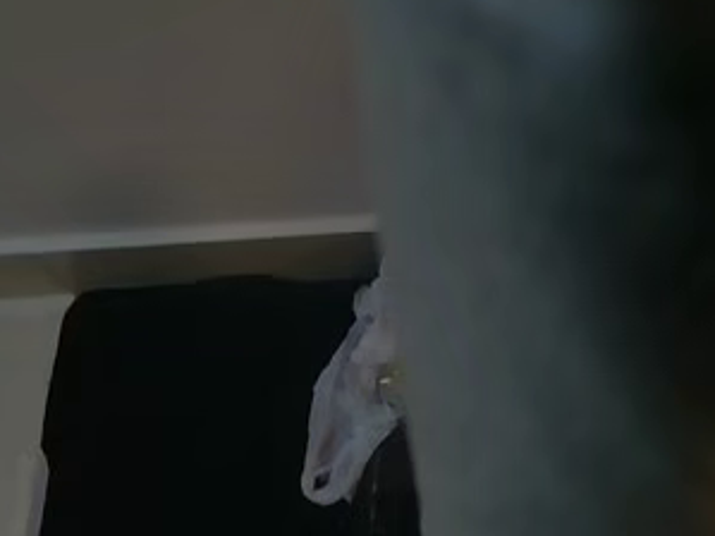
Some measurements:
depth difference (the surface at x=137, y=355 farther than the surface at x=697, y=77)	77.9 cm
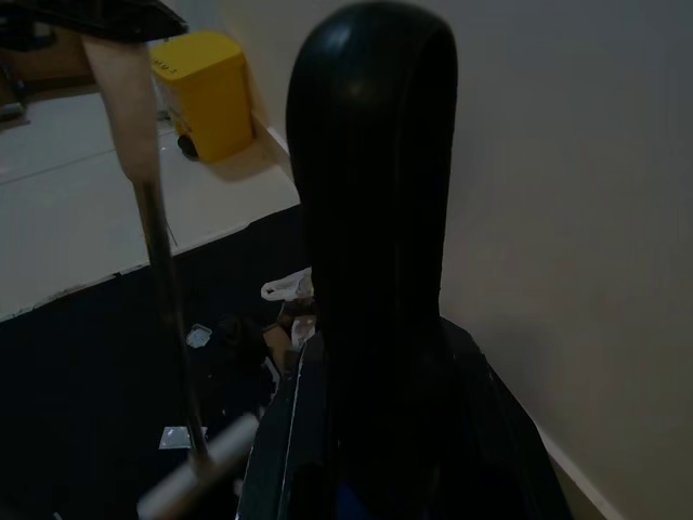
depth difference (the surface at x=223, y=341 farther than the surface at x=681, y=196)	45.9 cm
